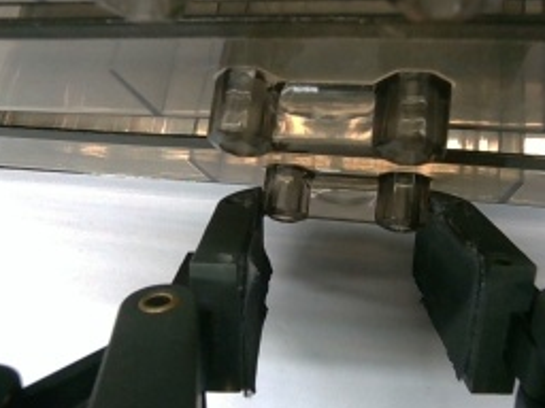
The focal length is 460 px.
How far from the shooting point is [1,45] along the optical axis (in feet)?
0.205

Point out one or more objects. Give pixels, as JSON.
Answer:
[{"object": "clear latch", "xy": [339, 194]}]

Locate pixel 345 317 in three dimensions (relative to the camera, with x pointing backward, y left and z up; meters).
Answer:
(-0.112, -0.018, -0.028)

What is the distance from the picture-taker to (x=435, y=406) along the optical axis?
4.05 inches

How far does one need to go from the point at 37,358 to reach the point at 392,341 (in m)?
0.094

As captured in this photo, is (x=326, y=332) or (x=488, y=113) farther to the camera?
(x=326, y=332)

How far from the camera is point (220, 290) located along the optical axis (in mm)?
69

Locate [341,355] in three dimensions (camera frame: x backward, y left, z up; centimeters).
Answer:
(-11.0, -1.7, -3.6)

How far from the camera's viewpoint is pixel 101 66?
64 mm

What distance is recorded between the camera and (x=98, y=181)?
13.7cm

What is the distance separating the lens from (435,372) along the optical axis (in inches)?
4.12

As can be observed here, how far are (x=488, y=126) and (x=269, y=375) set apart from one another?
3.10 inches

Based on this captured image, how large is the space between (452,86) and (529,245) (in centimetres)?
6.3

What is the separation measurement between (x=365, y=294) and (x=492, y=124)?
0.060 meters

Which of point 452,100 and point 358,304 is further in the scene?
point 358,304

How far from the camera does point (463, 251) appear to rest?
7.2cm

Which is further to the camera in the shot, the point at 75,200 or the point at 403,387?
the point at 75,200

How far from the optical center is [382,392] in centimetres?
10.6
